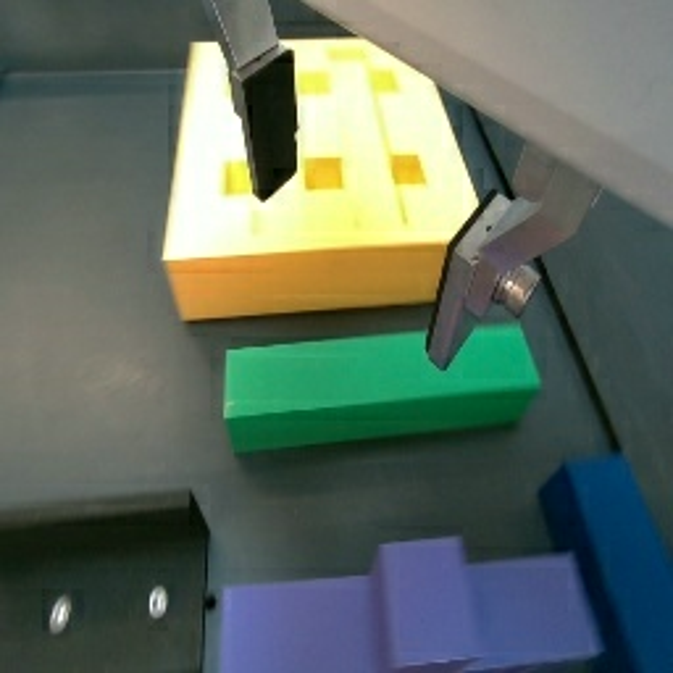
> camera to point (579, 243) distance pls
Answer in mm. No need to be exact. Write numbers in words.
Three hundred thirty-two millimetres.
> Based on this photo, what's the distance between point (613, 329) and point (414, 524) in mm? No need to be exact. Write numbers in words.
One hundred eighty-four millimetres.
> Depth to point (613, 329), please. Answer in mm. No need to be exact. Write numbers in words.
Two hundred ninety-six millimetres.
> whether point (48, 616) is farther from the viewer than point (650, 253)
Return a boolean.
False
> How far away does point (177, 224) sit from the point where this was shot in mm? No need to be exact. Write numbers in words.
Two hundred eighty-eight millimetres.
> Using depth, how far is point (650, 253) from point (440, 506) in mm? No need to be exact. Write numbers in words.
Two hundred five millimetres.
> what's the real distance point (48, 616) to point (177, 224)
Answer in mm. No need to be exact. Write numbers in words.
One hundred ninety millimetres.
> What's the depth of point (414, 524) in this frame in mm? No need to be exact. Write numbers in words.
Two hundred fifty-four millimetres.
